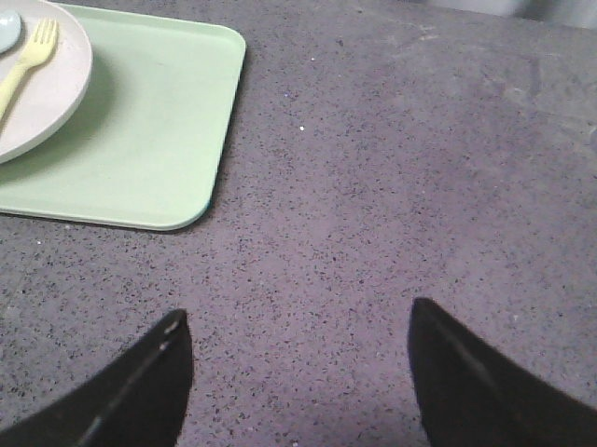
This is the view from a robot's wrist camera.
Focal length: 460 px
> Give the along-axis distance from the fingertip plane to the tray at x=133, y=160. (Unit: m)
Roughly 0.279 m ahead of the tips.
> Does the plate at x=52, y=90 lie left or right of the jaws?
It's left for the plate at x=52, y=90.
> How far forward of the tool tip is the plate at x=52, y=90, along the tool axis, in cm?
34.2 cm or so.
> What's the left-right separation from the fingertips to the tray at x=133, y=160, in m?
Estimate: 0.141 m left.
